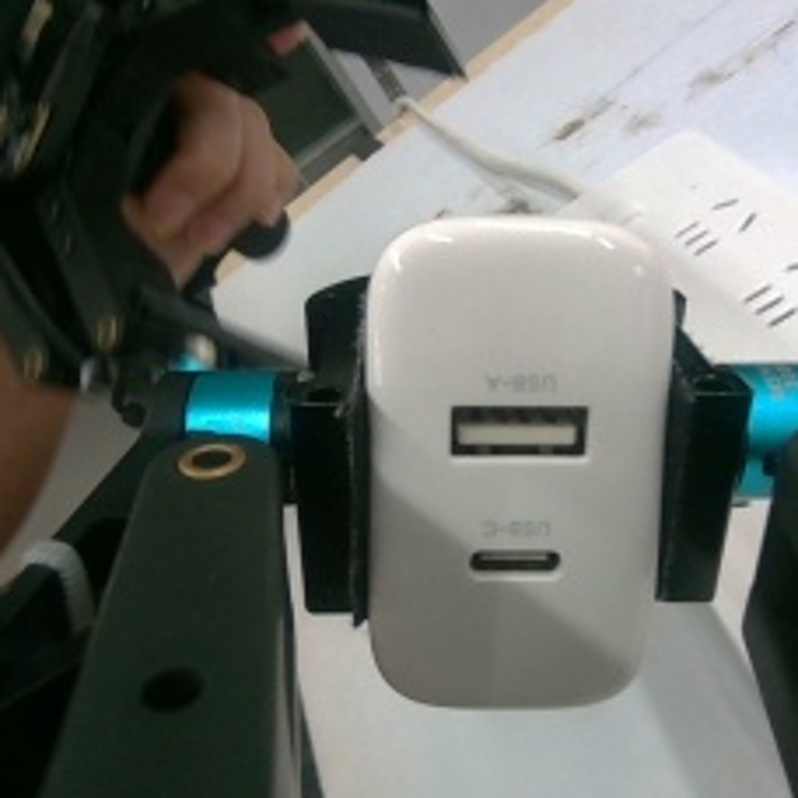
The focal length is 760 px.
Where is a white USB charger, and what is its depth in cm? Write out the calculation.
Pixel: (519, 449)
Edge pixels: (519, 218), (519, 705)
Size in the image = 705 − 218 = 487 px
Real size ≈ 5.8 cm
Distance = focal length × real size ÷ size in the image = 760 × 5.8 ÷ 487 = 9.1 cm
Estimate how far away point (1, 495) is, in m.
0.326
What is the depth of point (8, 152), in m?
0.178
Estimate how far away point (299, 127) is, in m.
2.463
